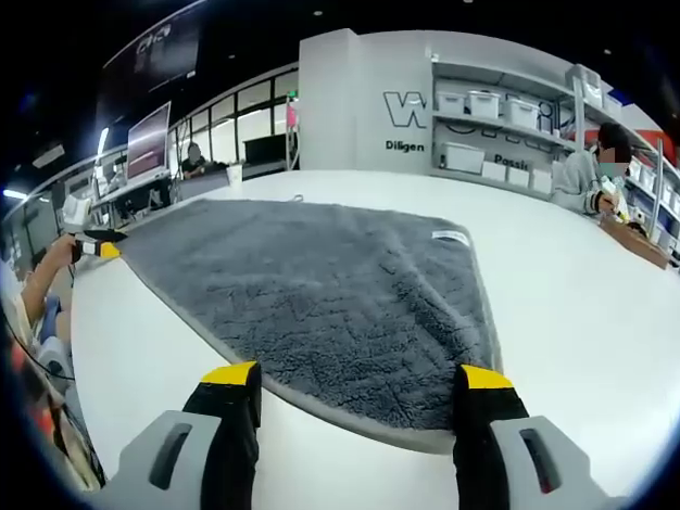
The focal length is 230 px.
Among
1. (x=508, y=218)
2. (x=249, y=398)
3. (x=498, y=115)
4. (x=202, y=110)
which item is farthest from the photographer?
(x=202, y=110)

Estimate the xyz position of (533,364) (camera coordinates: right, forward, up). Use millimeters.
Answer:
(130, 100, -72)

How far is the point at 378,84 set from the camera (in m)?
2.17

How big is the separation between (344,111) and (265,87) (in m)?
2.07

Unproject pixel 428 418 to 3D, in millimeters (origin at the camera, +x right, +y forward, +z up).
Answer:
(43, 85, -80)

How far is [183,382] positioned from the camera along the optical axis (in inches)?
4.06

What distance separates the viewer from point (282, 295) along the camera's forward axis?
18.5 cm

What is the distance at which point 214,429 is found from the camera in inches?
2.04

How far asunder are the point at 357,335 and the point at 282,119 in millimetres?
4181

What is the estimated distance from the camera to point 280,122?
3.44 metres

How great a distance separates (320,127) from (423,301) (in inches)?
117.28

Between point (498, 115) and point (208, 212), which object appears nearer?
point (208, 212)

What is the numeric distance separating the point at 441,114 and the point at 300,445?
2220 mm

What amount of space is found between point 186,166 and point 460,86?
3.73 m

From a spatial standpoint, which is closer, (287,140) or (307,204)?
(307,204)

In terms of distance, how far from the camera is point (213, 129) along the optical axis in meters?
4.09

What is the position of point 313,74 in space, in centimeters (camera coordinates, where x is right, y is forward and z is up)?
(-37.4, 229.0, 235.4)

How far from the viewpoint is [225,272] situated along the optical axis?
0.22 m

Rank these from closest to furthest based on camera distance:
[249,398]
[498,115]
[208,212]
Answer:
1. [249,398]
2. [208,212]
3. [498,115]

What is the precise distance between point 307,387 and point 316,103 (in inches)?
122.96

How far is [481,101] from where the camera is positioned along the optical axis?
4.418 feet

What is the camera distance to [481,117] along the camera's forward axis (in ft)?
4.68
